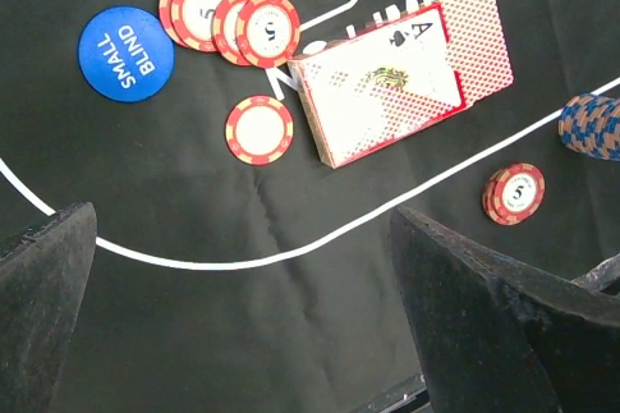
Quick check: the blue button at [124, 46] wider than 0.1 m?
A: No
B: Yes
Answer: A
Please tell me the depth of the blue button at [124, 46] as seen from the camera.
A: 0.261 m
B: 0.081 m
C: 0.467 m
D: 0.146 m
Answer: A
